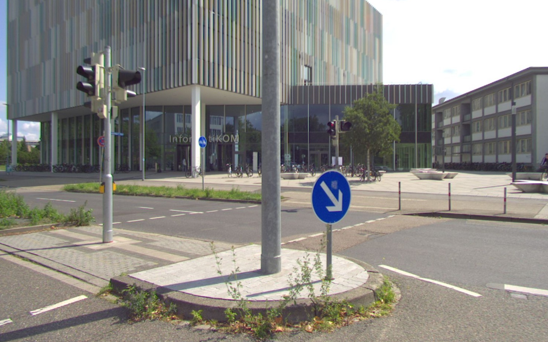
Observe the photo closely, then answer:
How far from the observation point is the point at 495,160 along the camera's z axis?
48.9m

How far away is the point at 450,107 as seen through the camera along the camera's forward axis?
6154 centimetres

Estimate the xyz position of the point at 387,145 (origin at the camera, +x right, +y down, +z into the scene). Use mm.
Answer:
(7567, -1635, 24645)

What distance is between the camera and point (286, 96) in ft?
142

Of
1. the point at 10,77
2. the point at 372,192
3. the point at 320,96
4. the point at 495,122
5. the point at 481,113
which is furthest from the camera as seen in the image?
the point at 10,77

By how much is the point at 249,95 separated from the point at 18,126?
4408 centimetres

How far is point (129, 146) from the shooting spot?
46355mm

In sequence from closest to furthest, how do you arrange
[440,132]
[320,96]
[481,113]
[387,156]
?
[387,156] → [320,96] → [481,113] → [440,132]

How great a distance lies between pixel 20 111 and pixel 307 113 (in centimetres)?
4424

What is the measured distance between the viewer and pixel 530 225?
10.1 meters

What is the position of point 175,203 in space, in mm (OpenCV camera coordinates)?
(-4302, 1376, 16243)

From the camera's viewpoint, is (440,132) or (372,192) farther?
(440,132)

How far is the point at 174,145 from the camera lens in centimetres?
4480

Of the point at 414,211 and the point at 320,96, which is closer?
the point at 414,211

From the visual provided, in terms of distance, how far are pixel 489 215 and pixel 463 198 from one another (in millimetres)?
5089

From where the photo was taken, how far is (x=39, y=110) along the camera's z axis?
52.1 m

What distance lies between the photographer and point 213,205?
1574cm

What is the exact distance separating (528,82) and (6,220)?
161 feet

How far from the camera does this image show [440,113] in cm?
6719

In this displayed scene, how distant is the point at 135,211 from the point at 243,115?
3667 cm

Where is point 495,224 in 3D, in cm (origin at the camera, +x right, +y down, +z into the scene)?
(621, 146, 1042)

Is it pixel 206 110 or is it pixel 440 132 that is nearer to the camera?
pixel 206 110

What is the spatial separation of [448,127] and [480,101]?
11765 mm
